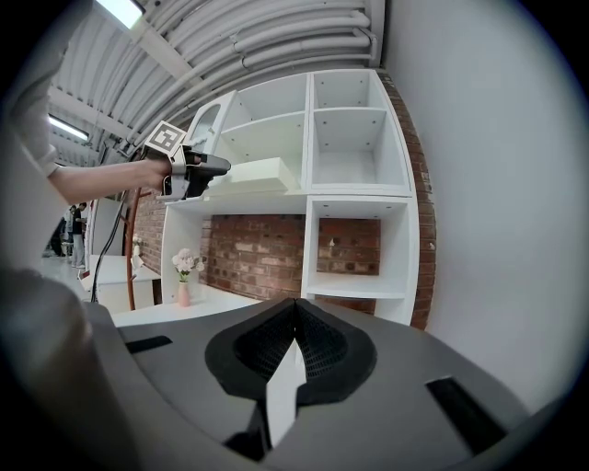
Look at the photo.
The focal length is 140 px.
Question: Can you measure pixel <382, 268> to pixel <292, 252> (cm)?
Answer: 40.8cm

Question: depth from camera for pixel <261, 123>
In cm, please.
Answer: 46.1cm

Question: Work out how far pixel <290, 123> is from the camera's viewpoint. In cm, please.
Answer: 46.2cm

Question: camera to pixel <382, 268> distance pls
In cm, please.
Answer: 46.4cm

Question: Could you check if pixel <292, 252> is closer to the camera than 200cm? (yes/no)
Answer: Yes

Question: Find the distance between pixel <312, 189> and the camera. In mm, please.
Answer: 369mm

